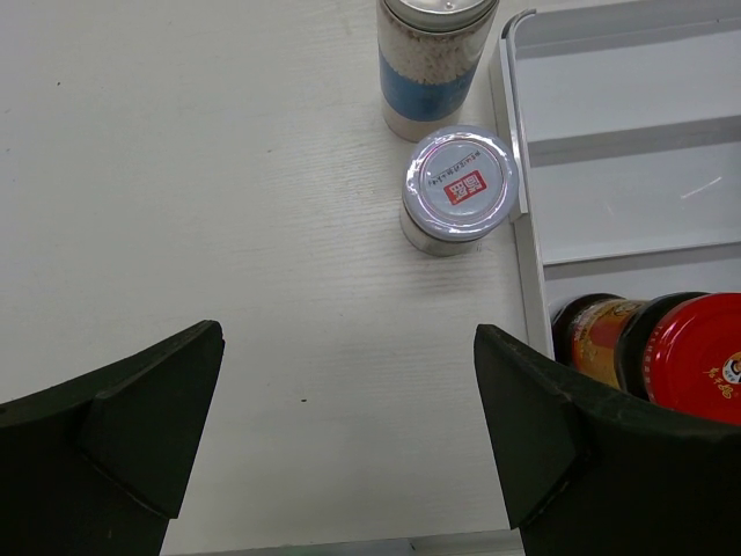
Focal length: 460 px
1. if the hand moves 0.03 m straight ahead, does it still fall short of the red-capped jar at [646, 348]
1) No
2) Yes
1)
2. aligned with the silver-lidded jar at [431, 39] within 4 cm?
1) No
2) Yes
1)
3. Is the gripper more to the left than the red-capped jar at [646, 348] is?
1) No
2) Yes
2)
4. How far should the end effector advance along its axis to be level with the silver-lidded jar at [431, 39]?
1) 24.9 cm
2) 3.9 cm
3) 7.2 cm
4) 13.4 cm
4)
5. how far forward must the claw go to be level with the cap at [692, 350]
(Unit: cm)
1.4 cm
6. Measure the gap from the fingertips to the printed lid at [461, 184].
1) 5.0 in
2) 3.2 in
1)
